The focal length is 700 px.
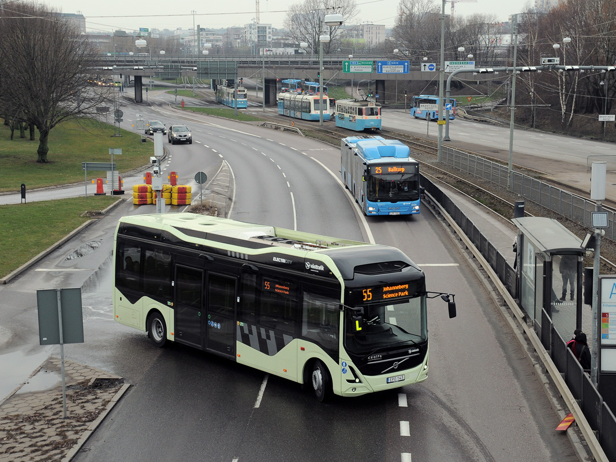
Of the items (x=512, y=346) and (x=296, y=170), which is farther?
(x=296, y=170)

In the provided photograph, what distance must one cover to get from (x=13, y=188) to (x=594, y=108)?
62.5m

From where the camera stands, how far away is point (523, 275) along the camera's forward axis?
18.3m

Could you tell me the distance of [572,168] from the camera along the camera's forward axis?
49163 millimetres

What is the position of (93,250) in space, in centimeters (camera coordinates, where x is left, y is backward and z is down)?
(834, -2722, 75)

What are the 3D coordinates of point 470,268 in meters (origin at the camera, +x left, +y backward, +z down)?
(-5.63, -24.38, 1.29)

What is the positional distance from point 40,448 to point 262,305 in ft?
16.0

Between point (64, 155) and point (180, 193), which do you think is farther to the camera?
point (64, 155)

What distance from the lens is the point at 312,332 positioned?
1336 centimetres

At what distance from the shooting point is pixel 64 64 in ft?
171

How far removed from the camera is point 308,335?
13.4m

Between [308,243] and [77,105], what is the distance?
43.4 meters

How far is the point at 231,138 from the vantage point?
2732 inches

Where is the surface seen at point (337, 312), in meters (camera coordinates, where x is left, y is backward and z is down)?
(-0.54, -12.84, 1.50)

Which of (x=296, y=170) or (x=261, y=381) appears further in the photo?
(x=296, y=170)

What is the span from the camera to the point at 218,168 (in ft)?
163

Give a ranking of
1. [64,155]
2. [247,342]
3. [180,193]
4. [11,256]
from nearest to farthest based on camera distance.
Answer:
[247,342], [11,256], [180,193], [64,155]

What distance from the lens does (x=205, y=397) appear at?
13.7 m

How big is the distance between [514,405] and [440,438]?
2.28 metres

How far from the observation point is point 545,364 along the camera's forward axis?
1471 centimetres

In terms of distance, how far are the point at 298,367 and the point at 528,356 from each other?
566cm

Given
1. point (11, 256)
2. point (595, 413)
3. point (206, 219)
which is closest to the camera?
point (595, 413)

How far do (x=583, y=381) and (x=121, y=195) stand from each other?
32600 mm
